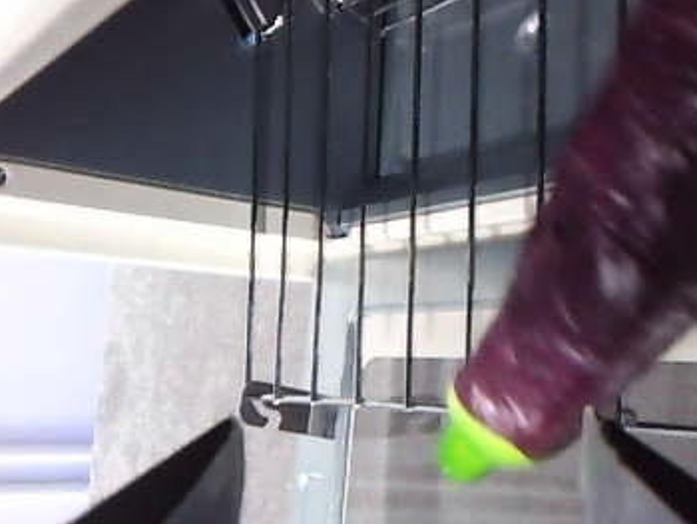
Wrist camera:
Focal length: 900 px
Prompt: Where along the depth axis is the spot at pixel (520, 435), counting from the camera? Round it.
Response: Looks like 0.17 m.

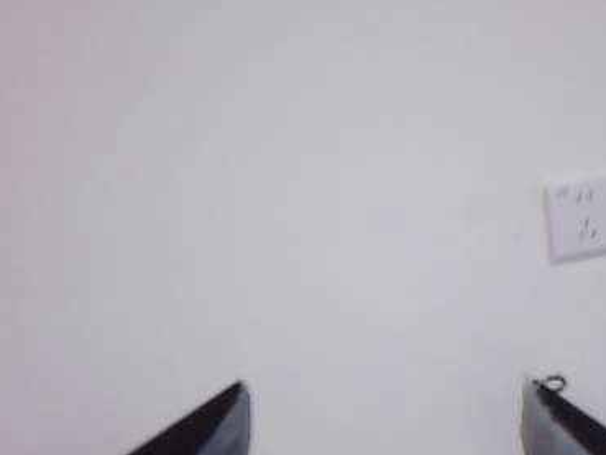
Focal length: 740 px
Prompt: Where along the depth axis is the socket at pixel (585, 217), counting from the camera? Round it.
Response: Looks like 0.81 m.

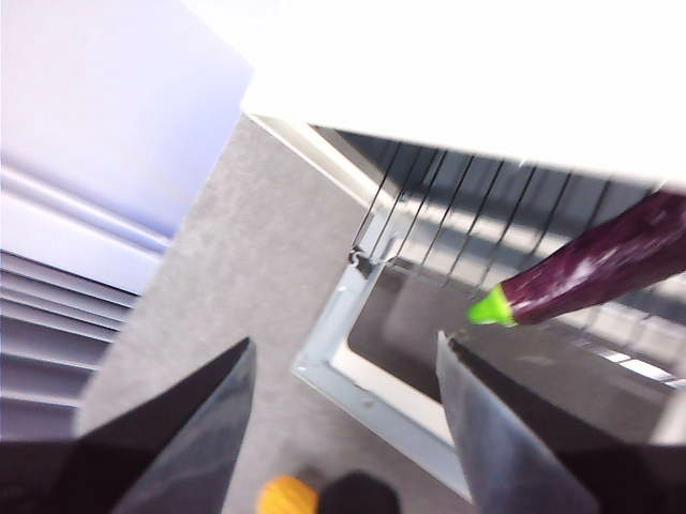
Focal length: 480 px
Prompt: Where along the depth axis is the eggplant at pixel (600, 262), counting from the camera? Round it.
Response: Looks like 0.24 m.

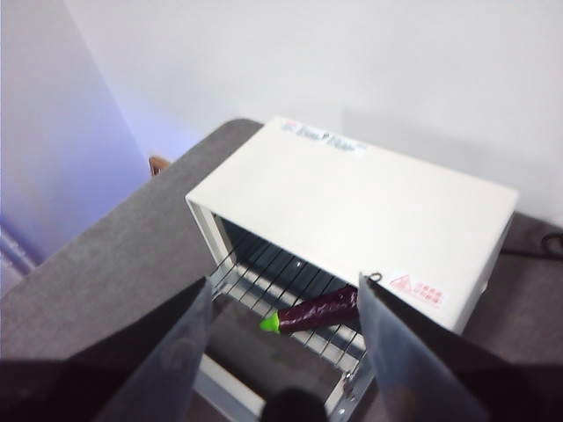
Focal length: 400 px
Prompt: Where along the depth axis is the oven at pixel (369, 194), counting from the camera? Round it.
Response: Looks like 0.48 m.

